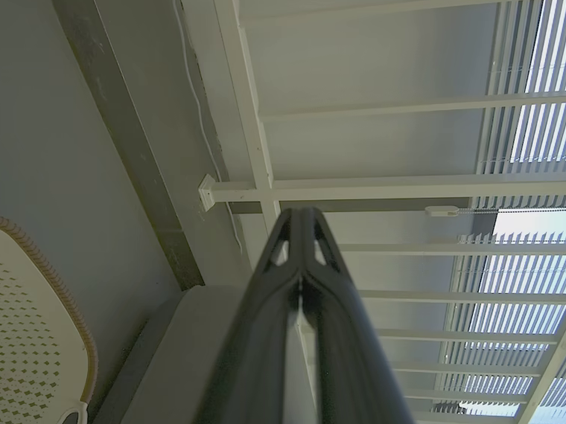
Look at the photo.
What's the range from the camera to the spot at pixel (415, 275) (metres)?
The spot at pixel (415, 275) sits about 1.24 meters away.
What's the range from the camera to the spot at pixel (256, 197) (metres)?
The spot at pixel (256, 197) sits about 0.91 meters away.
What's the range from the camera to the spot at pixel (251, 219) (metres)?
The spot at pixel (251, 219) sits about 1.22 meters away.
What's the range from the camera to the spot at pixel (400, 330) (metres)?
The spot at pixel (400, 330) sits about 1.23 meters away.
What's the range from the camera to the spot at pixel (401, 358) (metres)?
The spot at pixel (401, 358) sits about 1.43 meters away.
